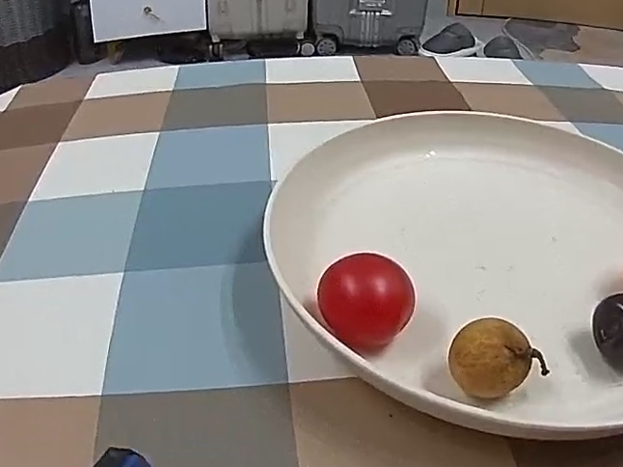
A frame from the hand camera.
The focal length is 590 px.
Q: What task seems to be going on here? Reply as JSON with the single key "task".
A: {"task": "picking or placing small fruit-like items on a plate"}
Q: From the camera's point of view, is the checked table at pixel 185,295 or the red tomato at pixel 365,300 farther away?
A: the checked table
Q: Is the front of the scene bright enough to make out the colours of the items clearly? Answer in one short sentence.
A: Yes, the front of the scene is well lit and the colours are clear.
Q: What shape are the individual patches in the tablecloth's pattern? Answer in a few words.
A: Four-sided, like squares or rectangles
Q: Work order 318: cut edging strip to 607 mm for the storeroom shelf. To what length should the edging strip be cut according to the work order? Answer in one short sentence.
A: The edging strip should be cut to 607 mm.
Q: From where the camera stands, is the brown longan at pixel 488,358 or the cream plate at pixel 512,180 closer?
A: the brown longan
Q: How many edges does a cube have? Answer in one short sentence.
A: A cube has 12 edges.
